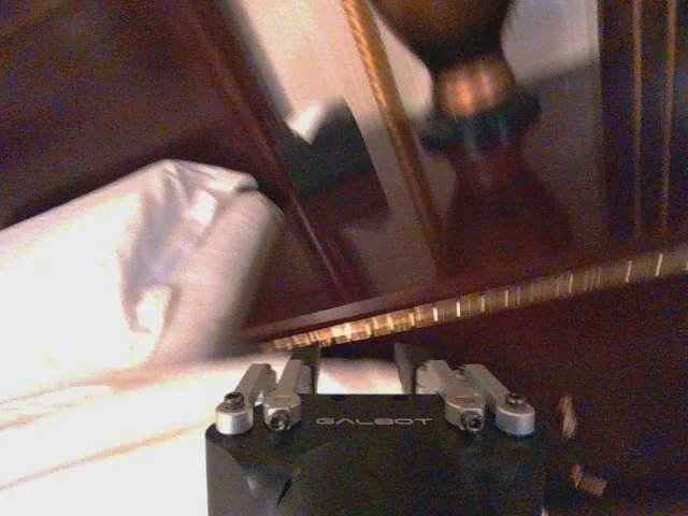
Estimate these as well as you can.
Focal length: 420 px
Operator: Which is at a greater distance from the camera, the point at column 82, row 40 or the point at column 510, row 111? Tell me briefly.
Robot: It's the point at column 82, row 40.
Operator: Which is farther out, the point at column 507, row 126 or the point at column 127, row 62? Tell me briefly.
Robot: Probably the point at column 127, row 62.
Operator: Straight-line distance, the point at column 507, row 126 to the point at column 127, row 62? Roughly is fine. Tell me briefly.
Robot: They're about 62 cm apart.
